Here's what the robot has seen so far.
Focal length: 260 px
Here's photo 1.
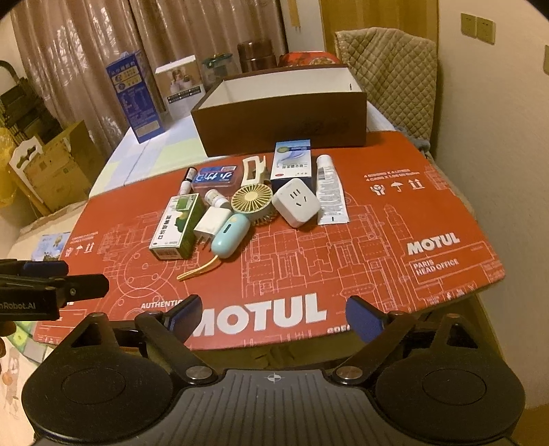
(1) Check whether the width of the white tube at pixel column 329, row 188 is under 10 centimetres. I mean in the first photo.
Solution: Yes
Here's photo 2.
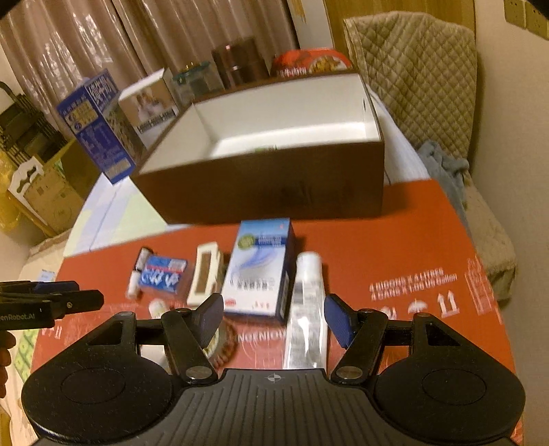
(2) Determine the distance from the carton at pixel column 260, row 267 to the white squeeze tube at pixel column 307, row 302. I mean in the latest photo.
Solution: 6.1 centimetres
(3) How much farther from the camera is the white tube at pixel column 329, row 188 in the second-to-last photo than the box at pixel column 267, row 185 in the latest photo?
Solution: 9.0 centimetres
